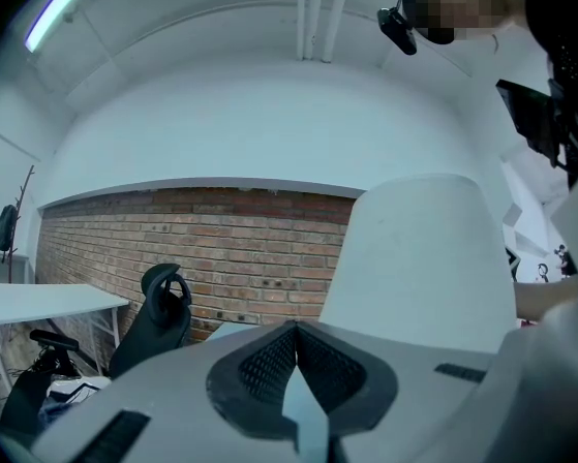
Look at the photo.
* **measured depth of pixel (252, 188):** 83.8 centimetres
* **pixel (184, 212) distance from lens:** 79.6 centimetres
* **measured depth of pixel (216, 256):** 74.8 centimetres
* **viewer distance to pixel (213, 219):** 79.2 centimetres
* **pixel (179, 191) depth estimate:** 82.3 centimetres
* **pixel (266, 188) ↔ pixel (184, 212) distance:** 48.4 centimetres
